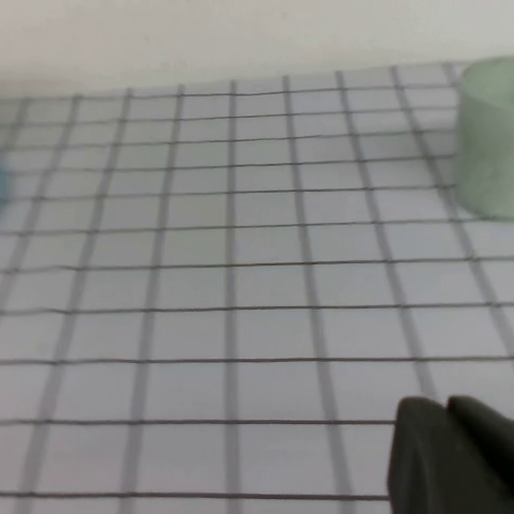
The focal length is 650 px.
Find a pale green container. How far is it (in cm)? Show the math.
Pixel: (493, 137)
Edge pixels: (490, 59), (490, 217)
Apparent span = 217 - 59 = 158 px
Real span ≈ 9.5 cm
Distance from the camera = focal length × real span / apparent span = 650 × 9.5 / 158 = 39.1 cm
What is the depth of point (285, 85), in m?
0.549
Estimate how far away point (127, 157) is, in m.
0.483
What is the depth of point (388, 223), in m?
0.402
